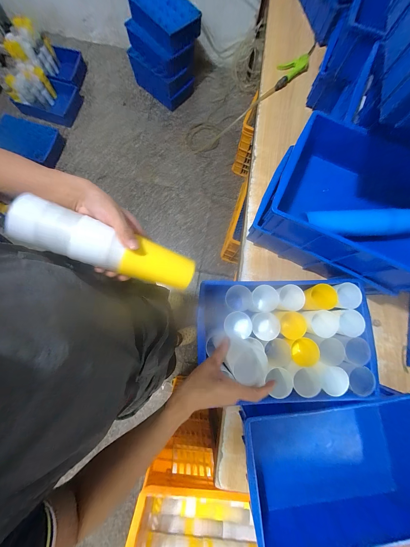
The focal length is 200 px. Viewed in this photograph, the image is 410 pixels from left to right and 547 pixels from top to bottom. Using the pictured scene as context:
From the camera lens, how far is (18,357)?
0.557 feet

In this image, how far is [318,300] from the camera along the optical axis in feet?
1.665

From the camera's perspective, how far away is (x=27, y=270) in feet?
0.677

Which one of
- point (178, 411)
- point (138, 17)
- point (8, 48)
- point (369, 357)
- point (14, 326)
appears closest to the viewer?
point (14, 326)

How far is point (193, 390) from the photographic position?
302 millimetres

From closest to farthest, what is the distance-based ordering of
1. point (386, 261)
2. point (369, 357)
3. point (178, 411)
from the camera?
point (178, 411), point (386, 261), point (369, 357)

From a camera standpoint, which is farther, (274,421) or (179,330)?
(179,330)

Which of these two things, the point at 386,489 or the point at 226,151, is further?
the point at 226,151

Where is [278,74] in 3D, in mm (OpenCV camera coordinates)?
(257, -702, 688)

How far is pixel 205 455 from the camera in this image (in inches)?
23.76

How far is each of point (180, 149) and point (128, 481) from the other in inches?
65.28

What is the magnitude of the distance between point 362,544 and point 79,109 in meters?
2.379

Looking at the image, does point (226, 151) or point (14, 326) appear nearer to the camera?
point (14, 326)

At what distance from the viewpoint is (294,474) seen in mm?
498

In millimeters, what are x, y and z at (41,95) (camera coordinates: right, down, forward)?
(-1054, -1149, 1261)

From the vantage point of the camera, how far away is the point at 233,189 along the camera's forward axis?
141.9 cm

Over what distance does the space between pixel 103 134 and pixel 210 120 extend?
800 mm

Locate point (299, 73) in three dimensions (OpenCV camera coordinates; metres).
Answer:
(0.332, -0.698, 0.684)

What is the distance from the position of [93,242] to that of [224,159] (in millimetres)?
1472

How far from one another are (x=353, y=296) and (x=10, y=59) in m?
2.256

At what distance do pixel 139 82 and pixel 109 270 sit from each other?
1858 millimetres

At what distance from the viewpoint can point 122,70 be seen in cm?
144.2

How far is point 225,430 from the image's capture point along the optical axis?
0.508 metres
